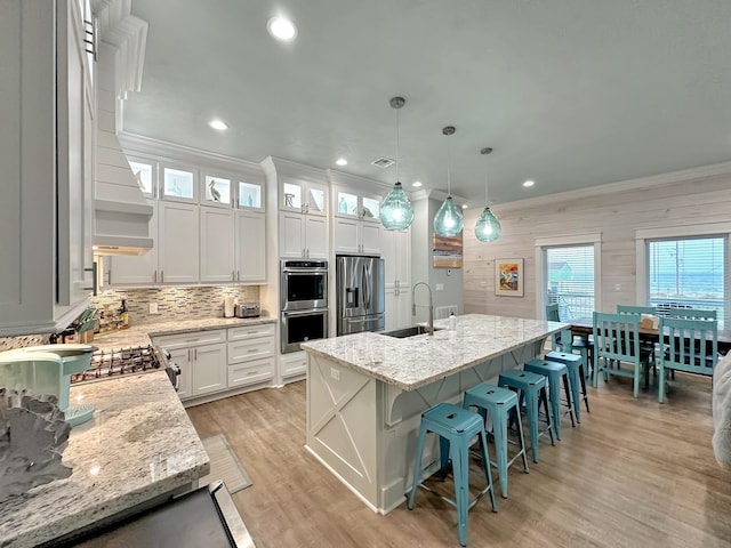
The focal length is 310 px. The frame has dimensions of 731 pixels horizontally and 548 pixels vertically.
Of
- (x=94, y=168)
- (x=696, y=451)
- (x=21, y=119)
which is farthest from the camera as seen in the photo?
(x=696, y=451)

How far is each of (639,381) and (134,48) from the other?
18.8ft

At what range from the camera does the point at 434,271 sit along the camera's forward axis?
5.36m

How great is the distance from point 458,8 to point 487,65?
55 cm

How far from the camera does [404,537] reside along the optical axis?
172 centimetres

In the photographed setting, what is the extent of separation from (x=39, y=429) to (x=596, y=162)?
526 centimetres

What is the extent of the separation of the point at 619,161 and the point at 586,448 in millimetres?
3458

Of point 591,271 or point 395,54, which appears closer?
point 395,54

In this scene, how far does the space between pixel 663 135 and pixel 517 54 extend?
236cm

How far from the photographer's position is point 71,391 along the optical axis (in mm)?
1514

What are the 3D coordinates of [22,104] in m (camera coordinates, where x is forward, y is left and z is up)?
(0.67, 0.75, 0.37)

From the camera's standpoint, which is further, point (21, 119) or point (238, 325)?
point (238, 325)

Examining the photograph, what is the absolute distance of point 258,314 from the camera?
4.03 m

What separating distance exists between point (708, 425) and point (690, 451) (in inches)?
27.4

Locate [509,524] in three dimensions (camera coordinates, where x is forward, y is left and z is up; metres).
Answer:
(1.80, -0.84, -1.46)

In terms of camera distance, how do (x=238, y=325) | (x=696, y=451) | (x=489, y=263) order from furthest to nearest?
(x=489, y=263)
(x=238, y=325)
(x=696, y=451)

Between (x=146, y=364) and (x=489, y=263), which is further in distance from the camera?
(x=489, y=263)

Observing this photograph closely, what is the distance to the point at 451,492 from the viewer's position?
2.07 m

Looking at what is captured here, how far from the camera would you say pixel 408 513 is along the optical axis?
189 centimetres

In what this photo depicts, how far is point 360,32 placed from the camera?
1.83 metres

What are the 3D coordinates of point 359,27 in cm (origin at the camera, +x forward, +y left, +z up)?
(179, 4, 143)

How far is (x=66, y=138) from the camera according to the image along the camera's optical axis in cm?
76

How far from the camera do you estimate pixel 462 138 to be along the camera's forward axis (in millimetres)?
3232
